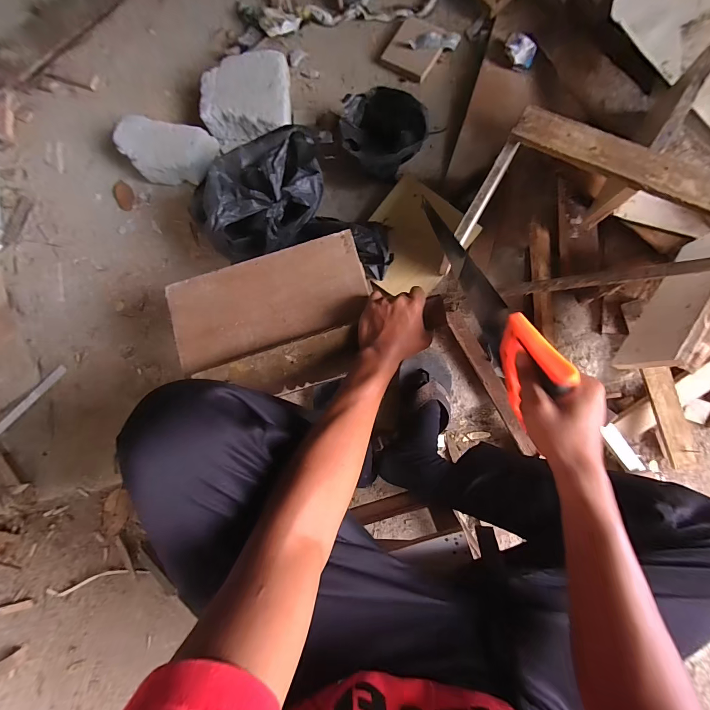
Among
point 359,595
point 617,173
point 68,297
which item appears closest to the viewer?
point 359,595

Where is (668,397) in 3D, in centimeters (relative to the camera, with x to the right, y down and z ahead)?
(60.2, 8.2, 61.5)

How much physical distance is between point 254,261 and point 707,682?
117.3cm

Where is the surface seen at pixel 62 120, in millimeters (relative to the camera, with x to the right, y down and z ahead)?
(-756, -605, 826)

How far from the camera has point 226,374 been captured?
0.474 m

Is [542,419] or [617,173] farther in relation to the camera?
[617,173]

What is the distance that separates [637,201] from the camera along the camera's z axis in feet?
2.040

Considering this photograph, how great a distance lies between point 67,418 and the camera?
743 mm

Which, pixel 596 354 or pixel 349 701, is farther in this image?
pixel 596 354

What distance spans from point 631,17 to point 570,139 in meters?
0.409

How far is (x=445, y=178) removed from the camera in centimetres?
72.0

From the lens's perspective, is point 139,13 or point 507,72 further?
point 139,13

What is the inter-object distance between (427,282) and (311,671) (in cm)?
61.5

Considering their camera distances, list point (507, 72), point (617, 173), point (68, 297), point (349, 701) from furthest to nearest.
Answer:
point (68, 297), point (507, 72), point (617, 173), point (349, 701)

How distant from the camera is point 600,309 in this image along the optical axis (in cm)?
66.3

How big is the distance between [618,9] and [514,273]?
1.728 feet

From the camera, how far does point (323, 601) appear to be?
1.057ft

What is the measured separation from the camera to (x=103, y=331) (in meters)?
0.787

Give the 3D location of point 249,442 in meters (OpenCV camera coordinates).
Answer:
(-0.101, 0.083, 0.306)

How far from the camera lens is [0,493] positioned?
755 mm

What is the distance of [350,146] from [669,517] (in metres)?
0.788

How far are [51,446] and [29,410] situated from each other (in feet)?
0.331

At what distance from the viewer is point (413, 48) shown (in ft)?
2.433
